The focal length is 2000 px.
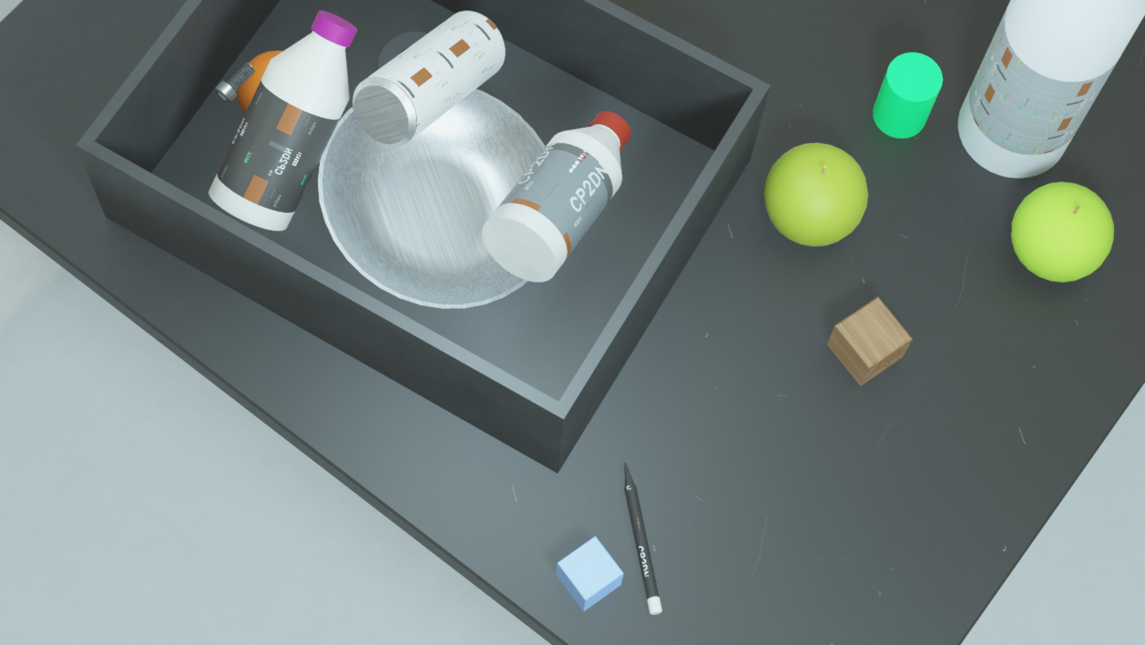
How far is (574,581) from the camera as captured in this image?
1.40 m

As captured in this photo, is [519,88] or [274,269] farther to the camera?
[519,88]

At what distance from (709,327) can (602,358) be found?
163mm

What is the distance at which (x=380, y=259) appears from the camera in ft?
4.78

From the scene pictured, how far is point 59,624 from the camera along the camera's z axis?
7.094 feet

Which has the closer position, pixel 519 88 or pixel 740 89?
pixel 740 89

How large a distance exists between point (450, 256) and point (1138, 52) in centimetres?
59.0

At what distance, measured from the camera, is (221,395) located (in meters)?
2.27

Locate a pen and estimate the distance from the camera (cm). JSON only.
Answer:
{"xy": [642, 544], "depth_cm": 143.6}

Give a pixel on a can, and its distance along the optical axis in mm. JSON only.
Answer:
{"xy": [428, 78], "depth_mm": 1405}

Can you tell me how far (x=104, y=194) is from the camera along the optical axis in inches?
58.17

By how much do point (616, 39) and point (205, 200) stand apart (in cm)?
33.7

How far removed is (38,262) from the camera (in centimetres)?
225.4

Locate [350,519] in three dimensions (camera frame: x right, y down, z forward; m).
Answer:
(-0.247, 0.219, 2.219)

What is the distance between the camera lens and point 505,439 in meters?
1.46

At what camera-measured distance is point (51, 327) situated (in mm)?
2291

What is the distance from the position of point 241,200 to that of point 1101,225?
2.073 ft

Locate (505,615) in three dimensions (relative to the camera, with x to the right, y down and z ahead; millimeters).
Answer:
(-74, 321, 2185)
